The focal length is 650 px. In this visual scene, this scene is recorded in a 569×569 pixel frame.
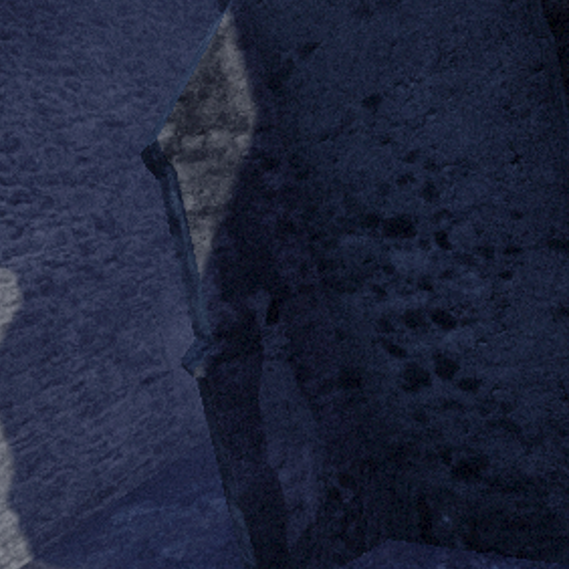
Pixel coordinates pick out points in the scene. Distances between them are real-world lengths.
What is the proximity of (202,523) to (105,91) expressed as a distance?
633 centimetres

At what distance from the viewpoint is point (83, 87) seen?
9447mm

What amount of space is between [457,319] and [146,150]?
9.64 ft

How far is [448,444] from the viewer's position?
5.44m

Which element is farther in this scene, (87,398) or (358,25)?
(87,398)

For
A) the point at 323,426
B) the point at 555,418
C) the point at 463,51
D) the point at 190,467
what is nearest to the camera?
the point at 463,51

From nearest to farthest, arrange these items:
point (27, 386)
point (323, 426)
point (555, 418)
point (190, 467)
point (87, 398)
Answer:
point (555, 418) < point (323, 426) < point (27, 386) < point (87, 398) < point (190, 467)

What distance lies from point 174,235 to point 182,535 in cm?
370

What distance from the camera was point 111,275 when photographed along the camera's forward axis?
938 cm

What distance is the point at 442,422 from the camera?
214 inches

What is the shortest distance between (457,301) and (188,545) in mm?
4185

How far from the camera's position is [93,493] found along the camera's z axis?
28.3 feet

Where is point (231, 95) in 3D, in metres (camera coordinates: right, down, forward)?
(-0.44, -1.57, 5.42)

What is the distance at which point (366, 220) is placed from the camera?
5.36 m

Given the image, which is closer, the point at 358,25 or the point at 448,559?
the point at 358,25

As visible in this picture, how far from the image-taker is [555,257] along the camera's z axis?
177 inches

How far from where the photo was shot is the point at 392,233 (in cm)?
524

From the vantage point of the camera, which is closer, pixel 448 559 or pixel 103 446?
pixel 448 559

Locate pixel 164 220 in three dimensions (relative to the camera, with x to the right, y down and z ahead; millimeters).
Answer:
(-1898, -999, 10337)

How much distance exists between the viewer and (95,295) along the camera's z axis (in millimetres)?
9101

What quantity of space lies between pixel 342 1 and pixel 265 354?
2.91 metres

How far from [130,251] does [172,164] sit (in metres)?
4.76

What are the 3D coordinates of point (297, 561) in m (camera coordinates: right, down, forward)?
(0.12, 2.48, 5.71)
